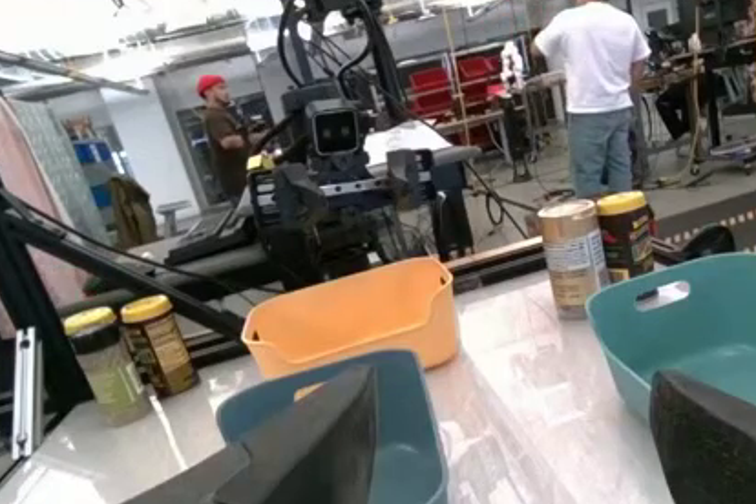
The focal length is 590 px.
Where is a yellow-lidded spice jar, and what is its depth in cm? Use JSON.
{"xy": [148, 320], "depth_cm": 65.0}
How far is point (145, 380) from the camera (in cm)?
68.7
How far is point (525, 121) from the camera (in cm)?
427.4
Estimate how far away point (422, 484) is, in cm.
38.1
